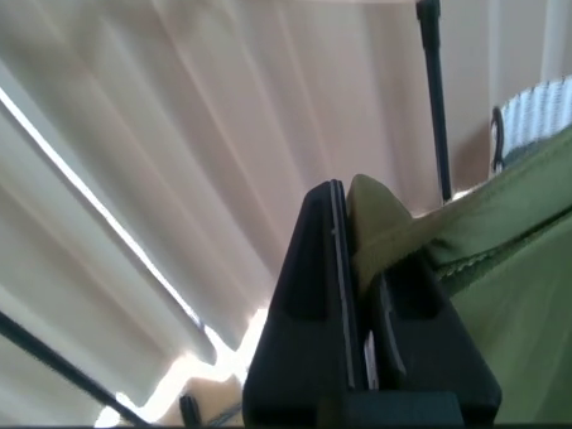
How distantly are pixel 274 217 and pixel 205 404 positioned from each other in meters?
0.554

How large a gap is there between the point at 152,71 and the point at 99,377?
72.9 cm

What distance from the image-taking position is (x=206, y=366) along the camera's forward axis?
1163 mm

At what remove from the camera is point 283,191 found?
963mm

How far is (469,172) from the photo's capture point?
1.188 m

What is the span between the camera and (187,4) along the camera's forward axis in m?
0.689

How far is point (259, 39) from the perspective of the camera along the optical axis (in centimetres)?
76.0

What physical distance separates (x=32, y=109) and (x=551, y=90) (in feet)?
3.461

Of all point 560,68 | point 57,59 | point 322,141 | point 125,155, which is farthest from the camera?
point 560,68

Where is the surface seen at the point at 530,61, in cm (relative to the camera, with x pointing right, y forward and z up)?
(66.0, 105.2, 41.4)

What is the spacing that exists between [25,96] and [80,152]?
11.7 cm

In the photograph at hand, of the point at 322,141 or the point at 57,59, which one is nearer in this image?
the point at 57,59

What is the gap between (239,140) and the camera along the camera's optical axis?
0.857 meters

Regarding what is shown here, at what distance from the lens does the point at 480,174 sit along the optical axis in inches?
47.77

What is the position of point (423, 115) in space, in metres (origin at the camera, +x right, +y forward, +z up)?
(0.342, 0.994, 0.245)

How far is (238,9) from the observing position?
2.358ft

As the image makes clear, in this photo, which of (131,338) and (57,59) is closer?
(57,59)

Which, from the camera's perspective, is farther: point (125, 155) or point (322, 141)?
point (322, 141)

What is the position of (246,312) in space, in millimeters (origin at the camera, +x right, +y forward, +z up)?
(-104, 1128, -268)

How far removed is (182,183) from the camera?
2.803 ft

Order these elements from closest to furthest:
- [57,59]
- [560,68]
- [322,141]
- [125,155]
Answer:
1. [57,59]
2. [125,155]
3. [322,141]
4. [560,68]

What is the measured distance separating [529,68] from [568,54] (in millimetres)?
167

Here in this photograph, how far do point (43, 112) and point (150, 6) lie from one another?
0.243 m
